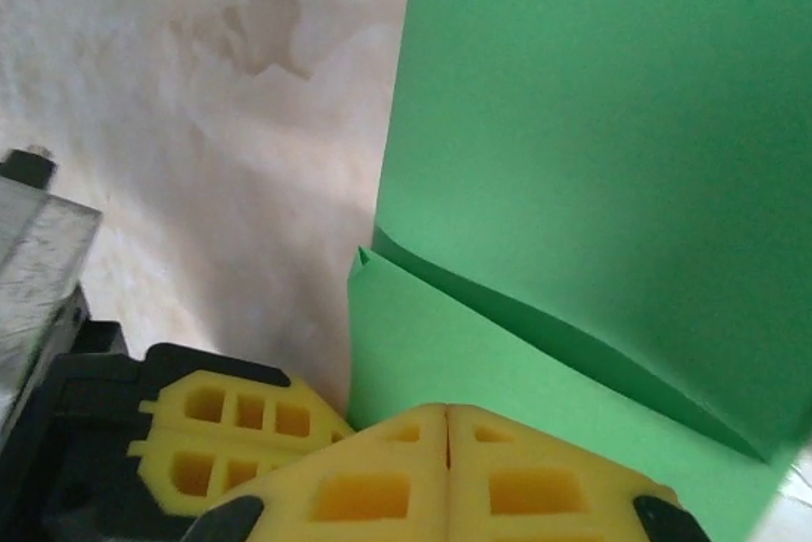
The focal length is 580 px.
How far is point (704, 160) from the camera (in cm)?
9.4
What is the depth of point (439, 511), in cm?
6.2
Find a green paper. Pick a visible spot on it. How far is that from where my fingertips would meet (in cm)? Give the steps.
Where the fingertips would meet: pixel (445, 435), depth ≈ 9.3 cm
Green paper: pixel (422, 349), depth ≈ 14.6 cm
Forward = object depth - fingertip depth = 14.6 - 9.3 = 5.3 cm
Right of the fingertips ≈ -0.5 cm
Down from the fingertips ≈ -0.2 cm
Total distance = √(forward² + right² + down²) = √(5.3² + (-0.5)² + (-0.2)²) = 5.3 cm
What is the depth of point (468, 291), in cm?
13.3
